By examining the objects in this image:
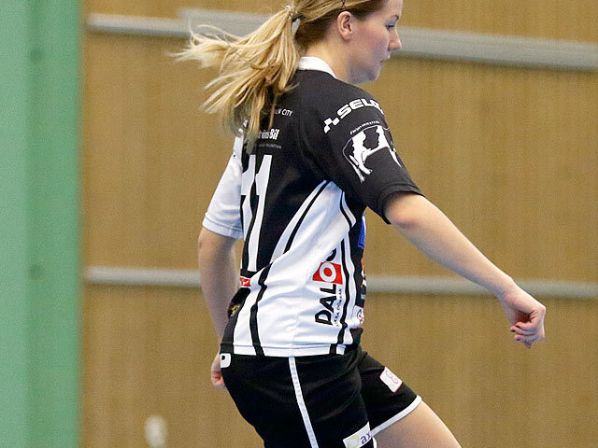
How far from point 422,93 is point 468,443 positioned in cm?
219

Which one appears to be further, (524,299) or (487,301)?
(487,301)

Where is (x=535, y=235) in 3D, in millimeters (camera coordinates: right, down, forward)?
(1509, 74, 23244)

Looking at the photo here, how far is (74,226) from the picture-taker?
20.6 meters

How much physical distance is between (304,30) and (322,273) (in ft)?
2.33

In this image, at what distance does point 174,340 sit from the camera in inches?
825

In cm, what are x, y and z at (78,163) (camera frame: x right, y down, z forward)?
(-124, -34, 2057)

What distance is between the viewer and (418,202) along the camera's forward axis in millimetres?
7767

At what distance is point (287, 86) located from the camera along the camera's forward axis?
27.3ft

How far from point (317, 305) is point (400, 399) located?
0.43m

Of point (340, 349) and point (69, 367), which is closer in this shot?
point (340, 349)

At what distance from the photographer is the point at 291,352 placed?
8.01 m

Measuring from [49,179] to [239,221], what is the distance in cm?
1220

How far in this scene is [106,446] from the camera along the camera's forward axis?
2061 centimetres

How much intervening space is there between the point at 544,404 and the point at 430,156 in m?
1.89

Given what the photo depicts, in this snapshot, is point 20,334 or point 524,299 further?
point 20,334

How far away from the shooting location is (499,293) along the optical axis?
764cm

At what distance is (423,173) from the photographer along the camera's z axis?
881 inches

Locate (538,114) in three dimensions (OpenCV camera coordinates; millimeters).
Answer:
(1531, -701, 23324)

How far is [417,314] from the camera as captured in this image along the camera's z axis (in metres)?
22.4

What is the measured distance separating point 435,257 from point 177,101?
1342cm
